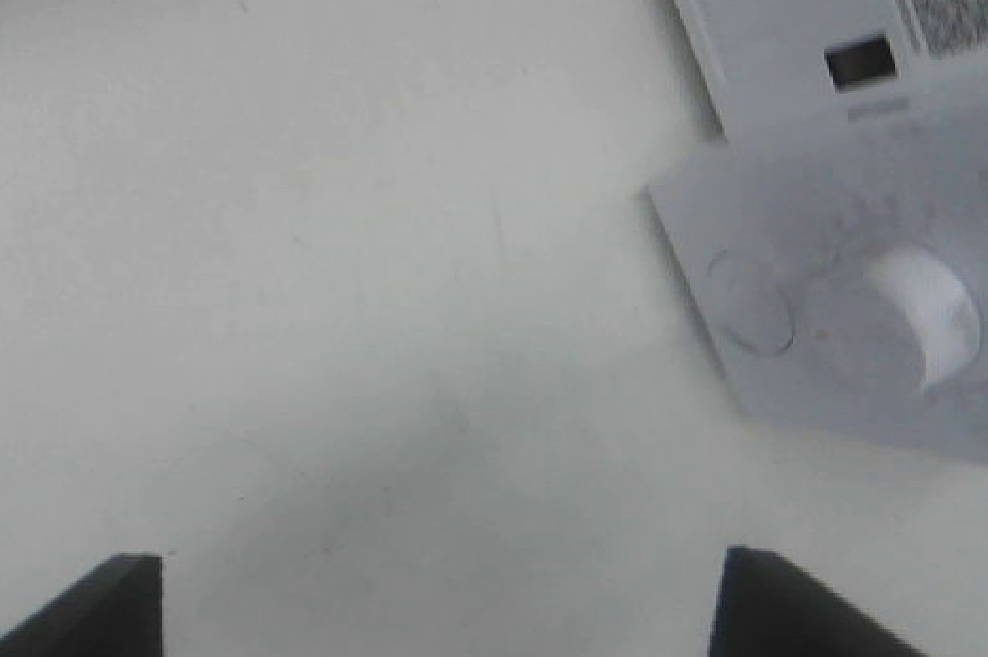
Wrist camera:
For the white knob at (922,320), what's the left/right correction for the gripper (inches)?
4.4 in right

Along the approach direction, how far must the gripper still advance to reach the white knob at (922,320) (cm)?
10.1 cm

